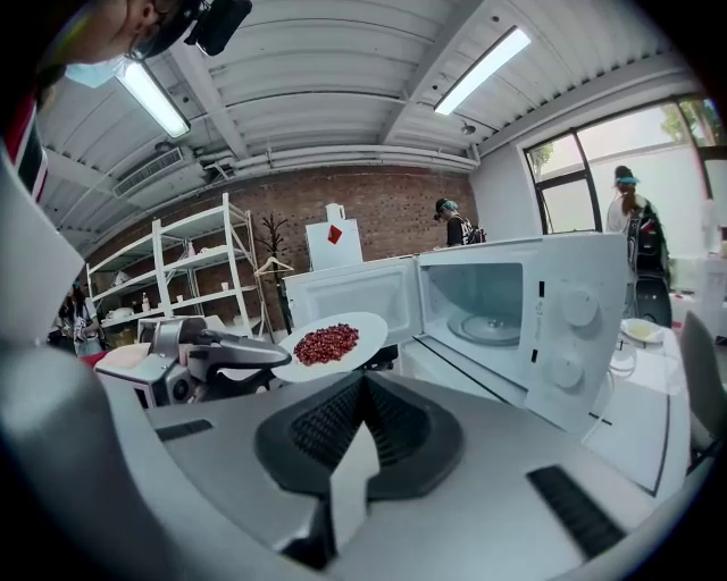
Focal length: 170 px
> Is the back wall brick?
Yes, the back wall is made of brick.
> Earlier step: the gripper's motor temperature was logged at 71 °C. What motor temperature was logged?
The logged motor temperature was 71 °C.
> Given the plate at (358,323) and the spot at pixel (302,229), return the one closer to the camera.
The plate at (358,323) is closer.
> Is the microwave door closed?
No, the microwave door is open.
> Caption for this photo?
A robot gripper works near an open white microwave and a plate of red beans in a brick-walled room.
